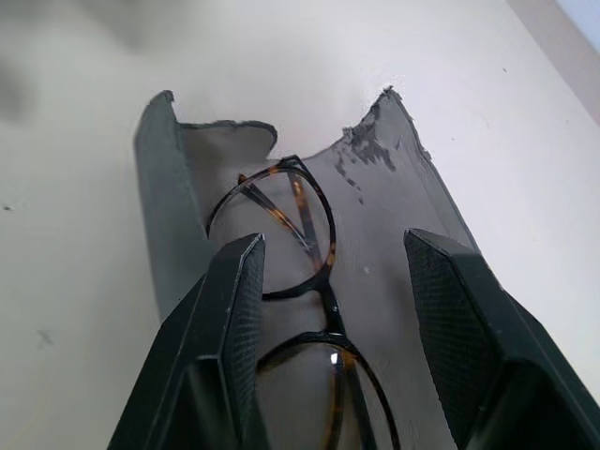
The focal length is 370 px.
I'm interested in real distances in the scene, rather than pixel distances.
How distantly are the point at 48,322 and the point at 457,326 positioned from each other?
10.4cm

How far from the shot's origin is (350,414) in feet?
0.387

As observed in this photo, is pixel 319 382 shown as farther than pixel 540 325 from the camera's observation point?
Yes

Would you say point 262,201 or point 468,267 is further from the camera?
point 262,201

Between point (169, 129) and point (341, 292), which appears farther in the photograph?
point (341, 292)

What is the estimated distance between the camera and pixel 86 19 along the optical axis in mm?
161

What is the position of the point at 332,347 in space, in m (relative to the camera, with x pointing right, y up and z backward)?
(0.013, -0.043, -0.128)

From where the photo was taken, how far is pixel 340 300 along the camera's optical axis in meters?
0.140

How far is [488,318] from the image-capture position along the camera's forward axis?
6.2 cm

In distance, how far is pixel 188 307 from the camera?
0.067m

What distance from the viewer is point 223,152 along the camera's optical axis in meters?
0.157

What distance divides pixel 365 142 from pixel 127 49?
115 mm

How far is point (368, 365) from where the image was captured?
0.128 meters

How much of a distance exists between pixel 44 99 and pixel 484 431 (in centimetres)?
16.5

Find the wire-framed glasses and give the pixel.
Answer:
(298,281)

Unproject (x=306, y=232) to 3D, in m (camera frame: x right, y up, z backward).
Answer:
(0.004, -0.004, -0.153)

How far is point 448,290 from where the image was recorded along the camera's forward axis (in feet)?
0.241

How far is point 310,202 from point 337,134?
0.048 m
